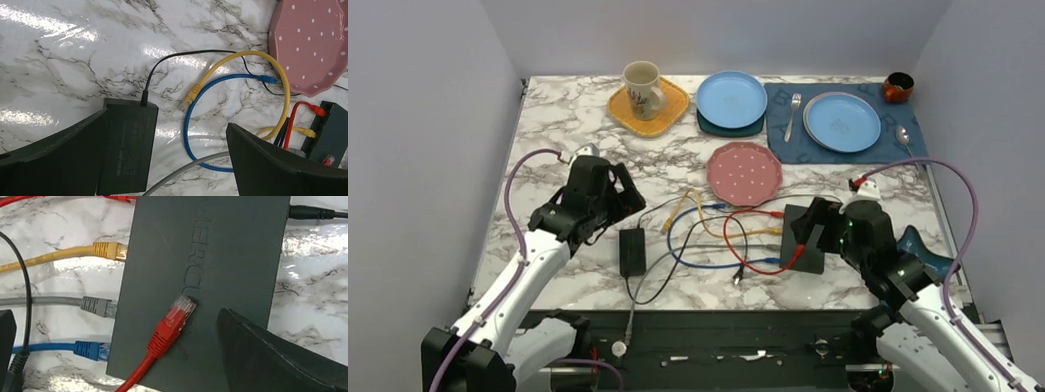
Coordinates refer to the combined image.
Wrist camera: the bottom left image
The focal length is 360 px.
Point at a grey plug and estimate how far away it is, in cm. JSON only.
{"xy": [99, 307], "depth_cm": 26.7}
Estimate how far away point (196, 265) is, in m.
0.233
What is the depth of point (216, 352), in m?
0.224
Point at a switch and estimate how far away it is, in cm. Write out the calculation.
Pixel: (208, 268)
Opposite edges: (126, 262), (273, 289)
Apparent size = sqrt((273 - 126)^2 + (289 - 262)^2) = 149 px
Physical size: about 9.7 cm
Depth = focal length * physical size / apparent size = 360 * 9.7 / 149 = 23.4 cm
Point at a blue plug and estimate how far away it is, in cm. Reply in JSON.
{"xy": [92, 348], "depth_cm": 26.7}
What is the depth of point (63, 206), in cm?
30.4
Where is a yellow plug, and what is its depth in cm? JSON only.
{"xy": [108, 251], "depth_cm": 26.8}
